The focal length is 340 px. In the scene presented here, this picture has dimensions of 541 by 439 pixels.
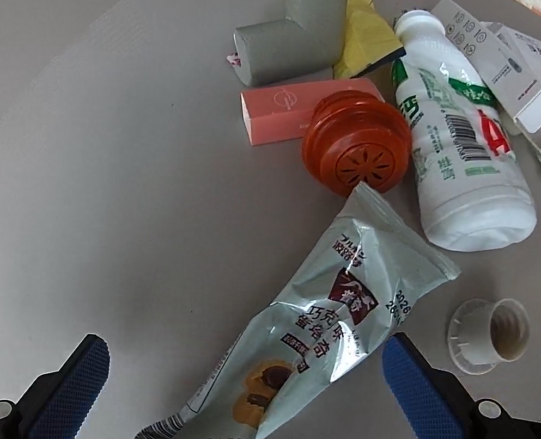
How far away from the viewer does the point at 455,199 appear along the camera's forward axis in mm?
110

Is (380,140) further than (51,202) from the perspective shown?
No

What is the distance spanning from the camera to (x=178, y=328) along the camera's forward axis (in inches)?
4.63

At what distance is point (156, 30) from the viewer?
19.7 centimetres

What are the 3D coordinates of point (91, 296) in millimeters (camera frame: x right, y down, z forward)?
(-73, 30, 121)

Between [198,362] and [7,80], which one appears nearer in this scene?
[198,362]

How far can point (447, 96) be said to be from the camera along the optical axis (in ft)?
0.43

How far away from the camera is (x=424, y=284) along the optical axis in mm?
106

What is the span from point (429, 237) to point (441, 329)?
3.8 cm

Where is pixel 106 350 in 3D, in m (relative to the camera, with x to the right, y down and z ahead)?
(-0.056, 0.044, 0.098)

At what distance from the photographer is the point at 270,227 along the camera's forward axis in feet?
0.45

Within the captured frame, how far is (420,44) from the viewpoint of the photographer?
0.466 feet

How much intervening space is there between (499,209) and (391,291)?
0.05m

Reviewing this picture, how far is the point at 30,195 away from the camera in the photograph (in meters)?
0.14

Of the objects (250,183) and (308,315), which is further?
(250,183)

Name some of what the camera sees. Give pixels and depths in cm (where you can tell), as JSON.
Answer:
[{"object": "small white cap", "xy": [492, 336]}, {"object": "yellow packet", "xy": [366, 25], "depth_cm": 15.7}, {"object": "silvery-green snack wrapper", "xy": [290, 341], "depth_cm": 10.4}, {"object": "grey table", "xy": [83, 178], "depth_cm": 14.4}, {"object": "pink box", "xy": [290, 110], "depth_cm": 14.0}, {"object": "white bottle", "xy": [459, 134], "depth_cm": 11.8}]

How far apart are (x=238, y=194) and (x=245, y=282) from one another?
3.8 centimetres

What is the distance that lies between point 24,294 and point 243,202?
109 mm
